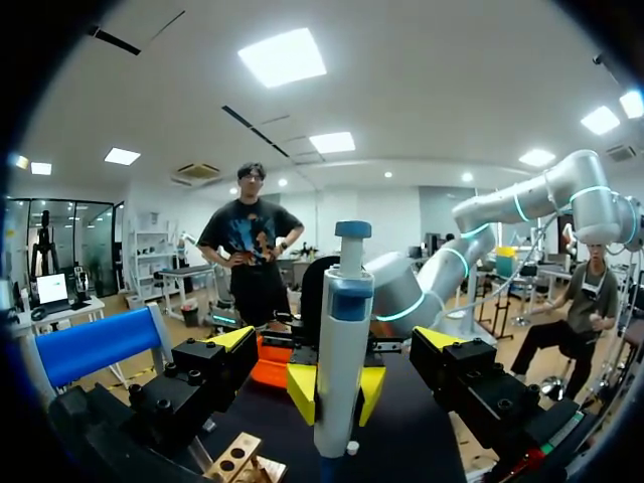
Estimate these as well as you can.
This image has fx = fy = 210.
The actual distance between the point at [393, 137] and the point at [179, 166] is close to 371 centimetres.
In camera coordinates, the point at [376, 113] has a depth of 209 centimetres.
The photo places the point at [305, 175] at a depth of 424 centimetres.
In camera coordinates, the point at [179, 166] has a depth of 296 centimetres.
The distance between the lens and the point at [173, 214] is 395 centimetres.
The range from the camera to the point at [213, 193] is 487 centimetres.
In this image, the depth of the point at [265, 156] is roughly 328 centimetres.
